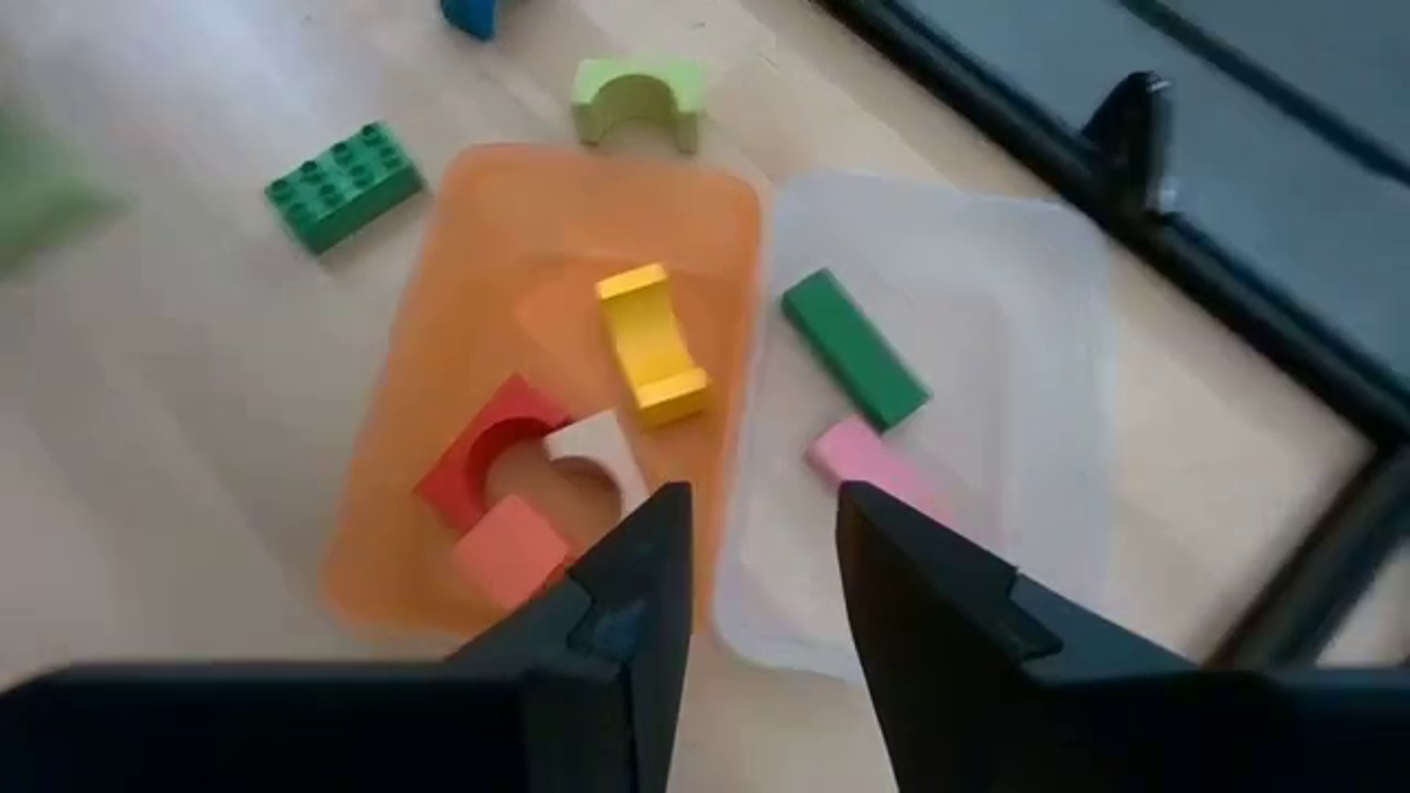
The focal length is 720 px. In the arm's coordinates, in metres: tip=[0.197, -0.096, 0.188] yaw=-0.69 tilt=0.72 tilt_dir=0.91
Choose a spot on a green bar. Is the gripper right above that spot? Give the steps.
Green bar: at (851, 349)
Going straight down, the gripper lands at: (748, 611)
Gap right in the image ≈ 0.048 m
Gap up in the image ≈ 0.111 m
Image right, in the arm's axes = (cos(yaw), sin(yaw)) = (cos(-0.69), sin(-0.69)) = (0.771, -0.637)
Image up, in the arm's axes = (-sin(yaw), cos(yaw)) = (0.637, 0.771)
Move = gap right * image right + gap up * image up = 0.048 * (0.771, -0.637) + 0.111 * (0.637, 0.771) = (0.108, 0.055) m
Goal = tip + move = (0.197, -0.096) + (0.108, 0.055) = (0.305, -0.041) m
Length of the move = sqrt(0.108^2 + 0.055^2) = 0.121 m
Lined up (within 0.02 m)? 0.121 >= 0.02, so no
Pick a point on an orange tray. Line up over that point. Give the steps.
Orange tray: at (419, 430)
Going straight down, the gripper lands at: (748, 611)
Gap right in the image ≈ -0.133 m
Gap up in the image ≈ 0.069 m
Image right, in the arm's axes = (cos(yaw), sin(yaw)) = (cos(-0.69), sin(-0.69)) = (0.771, -0.637)
Image up, in the arm's axes = (-sin(yaw), cos(yaw)) = (0.637, 0.771)
Move = gap right * image right + gap up * image up = -0.133 * (0.771, -0.637) + 0.069 * (0.637, 0.771) = (-0.059, 0.138) m
Goal = tip + move = (0.197, -0.096) + (-0.059, 0.138) = (0.138, 0.042) m
Length of the move = sqrt((-0.059)^2 + 0.138^2) = 0.150 m
Lined up already (within 0.02 m)? 0.150 >= 0.02, so no
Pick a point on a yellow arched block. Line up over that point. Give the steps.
Yellow arched block: at (651, 342)
Going straight down, the gripper lands at: (748, 611)
Gap right in the image ≈ -0.040 m
Gap up in the image ≈ 0.108 m
Image right, in the arm's axes = (cos(yaw), sin(yaw)) = (cos(-0.69), sin(-0.69)) = (0.771, -0.637)
Image up, in the arm's axes = (-sin(yaw), cos(yaw)) = (0.637, 0.771)
Move = gap right * image right + gap up * image up = -0.040 * (0.771, -0.637) + 0.108 * (0.637, 0.771) = (0.038, 0.109) m
Goal = tip + move = (0.197, -0.096) + (0.038, 0.109) = (0.235, 0.013) m
Length of the move = sqrt(0.038^2 + 0.109^2) = 0.115 m
Lined up already (within 0.02 m)? 0.115 >= 0.02, so no
